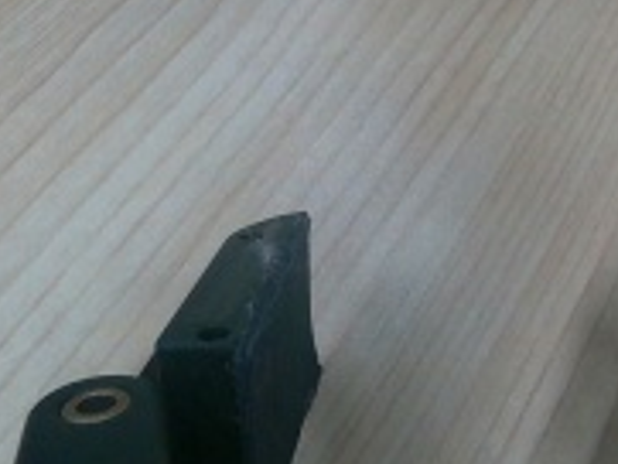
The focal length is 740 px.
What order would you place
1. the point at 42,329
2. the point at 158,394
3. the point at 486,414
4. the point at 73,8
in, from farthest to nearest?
the point at 73,8 > the point at 42,329 > the point at 486,414 > the point at 158,394

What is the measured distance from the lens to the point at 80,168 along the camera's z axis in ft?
0.464

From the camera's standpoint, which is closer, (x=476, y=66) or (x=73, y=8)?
(x=476, y=66)

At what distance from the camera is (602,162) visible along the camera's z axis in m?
0.121

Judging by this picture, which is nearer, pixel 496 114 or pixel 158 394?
pixel 158 394

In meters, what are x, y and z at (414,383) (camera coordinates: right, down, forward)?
(0.016, 0.023, 0.110)

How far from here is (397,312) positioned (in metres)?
0.116

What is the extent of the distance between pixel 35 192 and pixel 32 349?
30 mm

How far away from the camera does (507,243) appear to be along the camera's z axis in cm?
11.7

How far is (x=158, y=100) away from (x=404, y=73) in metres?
0.046

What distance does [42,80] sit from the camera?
15.3 centimetres

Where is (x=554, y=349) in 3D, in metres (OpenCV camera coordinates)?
(0.037, 0.018, 0.108)

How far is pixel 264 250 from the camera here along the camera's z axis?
8.8 cm

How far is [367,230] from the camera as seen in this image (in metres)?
0.124

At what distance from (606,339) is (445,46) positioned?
2.47 inches

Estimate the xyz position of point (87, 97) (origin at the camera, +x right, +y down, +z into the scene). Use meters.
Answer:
(-0.041, -0.026, 0.149)

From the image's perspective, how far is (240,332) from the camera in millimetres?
72

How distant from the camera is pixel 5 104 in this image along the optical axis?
0.152m

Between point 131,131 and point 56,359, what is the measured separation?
4.4 centimetres

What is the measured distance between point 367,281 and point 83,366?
0.154 ft

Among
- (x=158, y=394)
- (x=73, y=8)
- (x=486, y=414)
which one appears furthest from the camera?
(x=73, y=8)

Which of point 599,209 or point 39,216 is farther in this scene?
point 39,216
